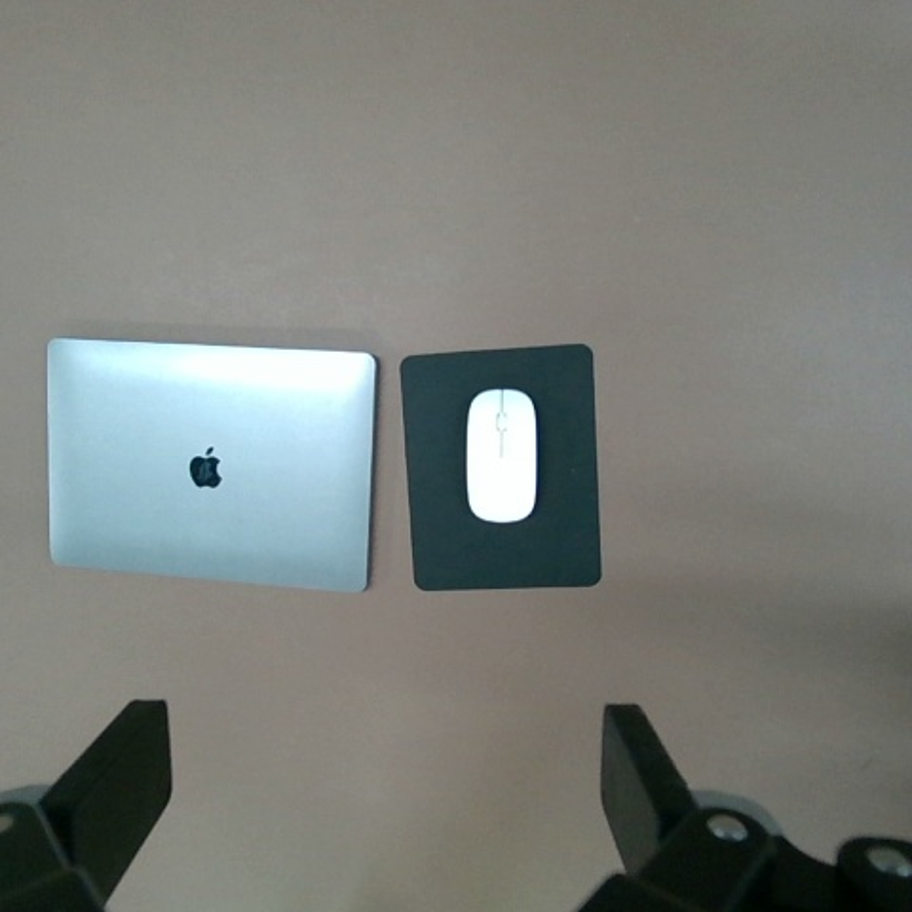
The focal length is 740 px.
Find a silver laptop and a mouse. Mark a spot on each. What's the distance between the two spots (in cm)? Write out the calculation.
Silver laptop: pixel (208, 460), depth ≈ 66.0 cm
Mouse: pixel (498, 417), depth ≈ 61.7 cm
Difference across the image ≈ 25.9 cm
Depth difference = 66.0 − 61.7 = 4.3 cm
Straight-line distance = √(difference across the image² + depth difference²) = √(25.9² + 4.3²) = 26.3 cm
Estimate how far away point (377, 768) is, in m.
0.684
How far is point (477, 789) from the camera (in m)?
0.675
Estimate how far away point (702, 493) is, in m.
0.625
